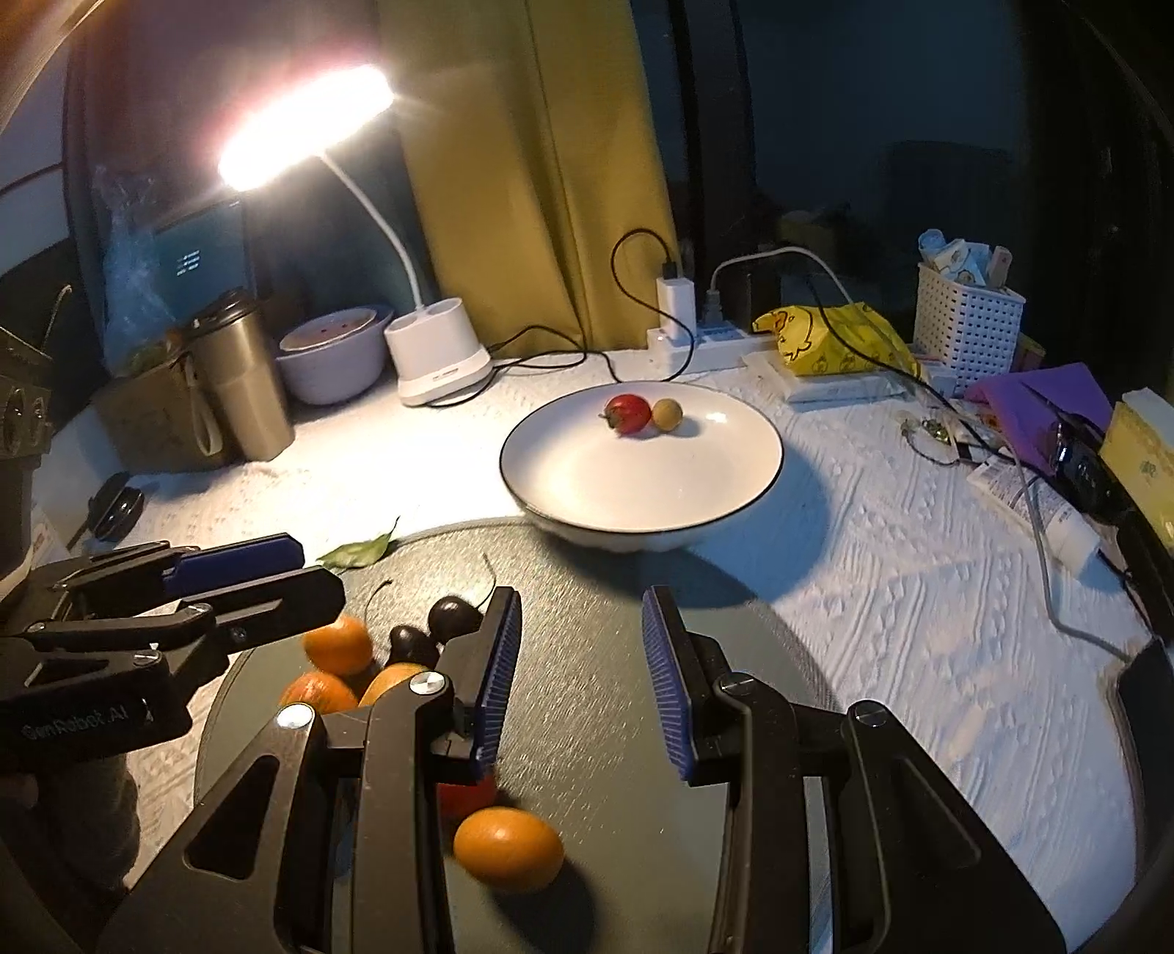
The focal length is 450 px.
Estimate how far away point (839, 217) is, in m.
0.428
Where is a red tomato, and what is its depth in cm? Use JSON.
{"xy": [628, 413], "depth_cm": 32.3}
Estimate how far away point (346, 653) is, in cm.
18.0
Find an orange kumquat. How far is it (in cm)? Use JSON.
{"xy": [508, 848], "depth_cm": 10.4}
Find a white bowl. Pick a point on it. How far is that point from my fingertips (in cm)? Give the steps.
Where the fingertips would meet: at (586, 604), depth ≈ 12.9 cm
White bowl: at (558, 485), depth ≈ 29.5 cm
Ahead = object depth − fingertip depth = 29.5 − 12.9 = 16.6 cm
Right of the fingertips ≈ -1.6 cm
Down from the fingertips ≈ -3.3 cm
Distance = √(ahead² + right² + down²) = √(16.6² + (-1.6)² + (-3.3)²) = 17.0 cm
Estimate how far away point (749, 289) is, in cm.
39.2
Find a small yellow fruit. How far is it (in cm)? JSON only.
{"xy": [666, 415], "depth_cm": 32.1}
